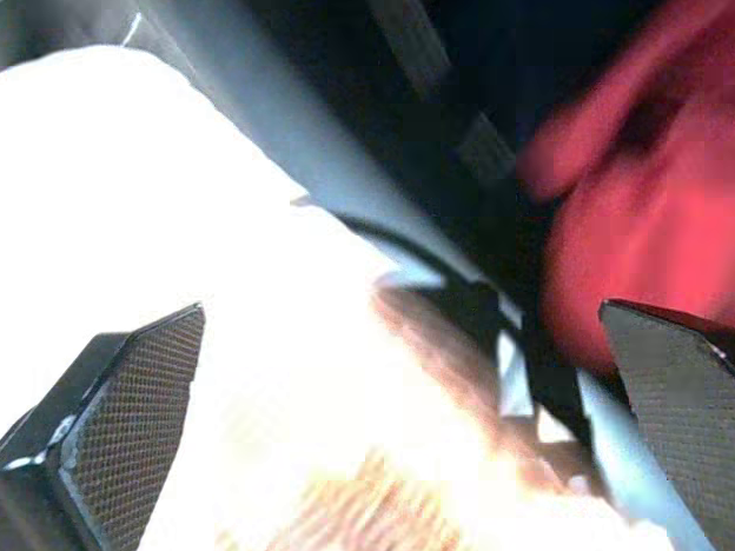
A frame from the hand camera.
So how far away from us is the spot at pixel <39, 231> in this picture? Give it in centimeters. 17.5 centimeters
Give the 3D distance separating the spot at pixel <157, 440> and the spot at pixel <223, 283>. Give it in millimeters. 98 millimeters
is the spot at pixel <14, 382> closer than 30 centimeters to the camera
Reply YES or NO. YES
